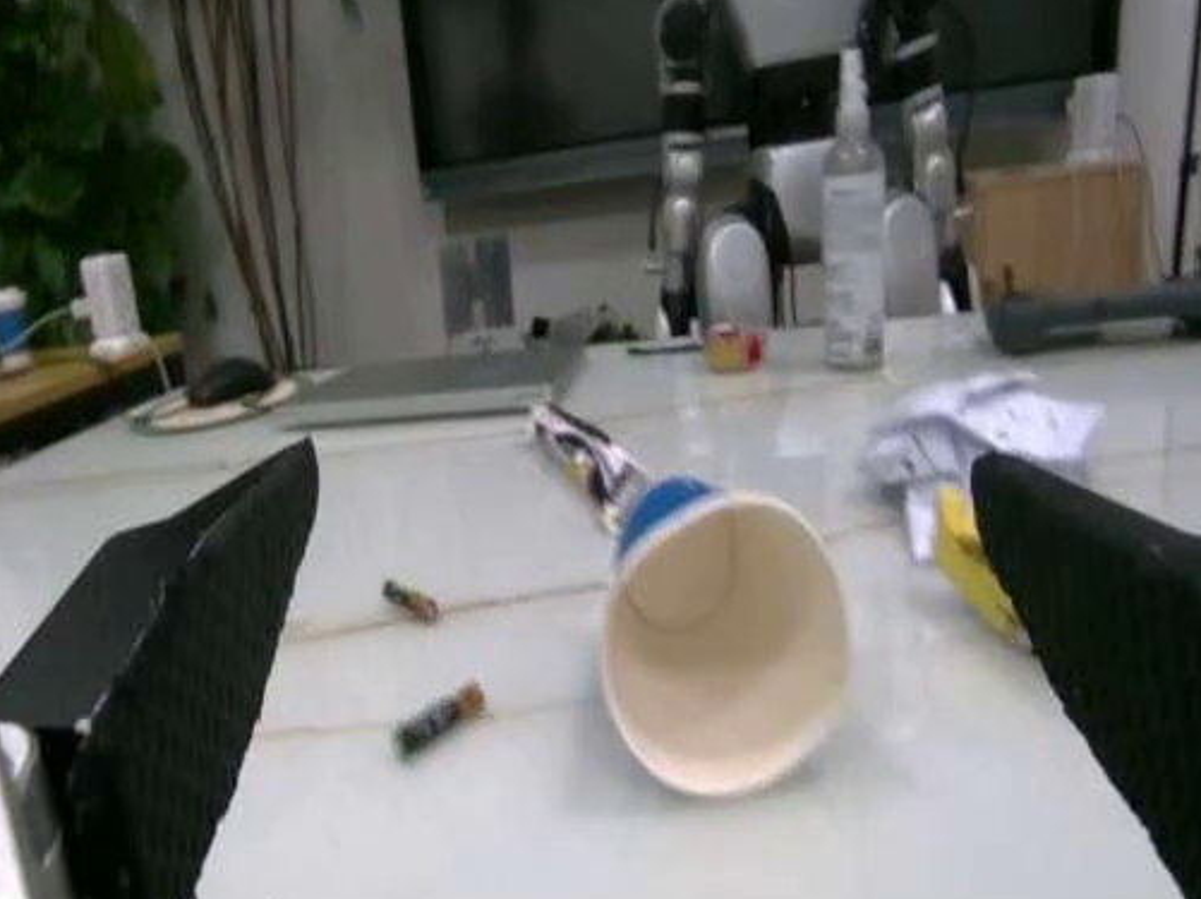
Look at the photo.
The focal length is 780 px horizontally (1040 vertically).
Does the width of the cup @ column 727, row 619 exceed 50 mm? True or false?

True.

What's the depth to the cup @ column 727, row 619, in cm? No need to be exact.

Approximately 29 cm.

